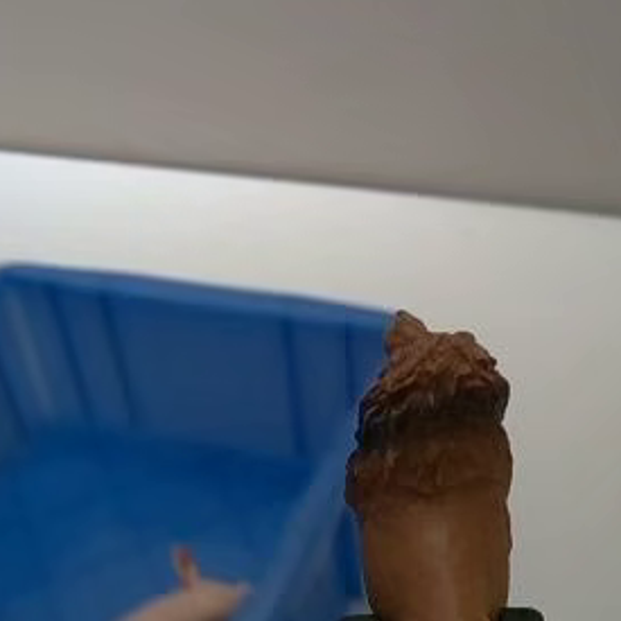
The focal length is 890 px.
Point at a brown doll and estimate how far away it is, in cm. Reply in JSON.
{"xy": [430, 468], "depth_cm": 16.5}
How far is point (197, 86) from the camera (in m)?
0.57
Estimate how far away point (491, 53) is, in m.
0.51
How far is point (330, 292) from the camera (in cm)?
47.1
